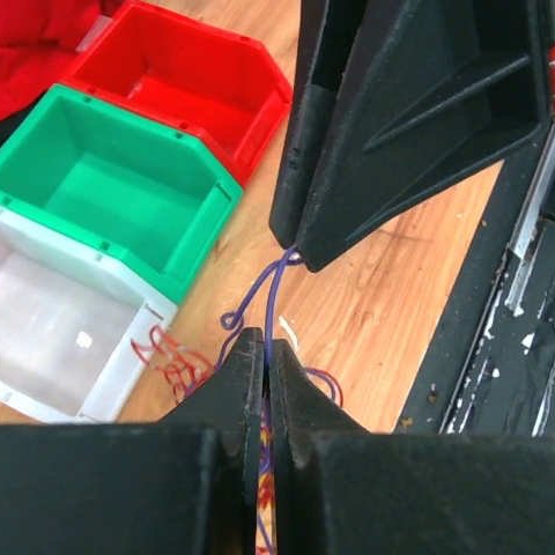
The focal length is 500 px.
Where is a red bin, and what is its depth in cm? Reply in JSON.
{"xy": [193, 75], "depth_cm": 50.6}
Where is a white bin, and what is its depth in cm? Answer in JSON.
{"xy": [9, 305], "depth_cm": 42.9}
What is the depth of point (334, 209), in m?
0.131
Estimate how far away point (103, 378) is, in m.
0.364
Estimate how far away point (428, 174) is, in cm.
14.2
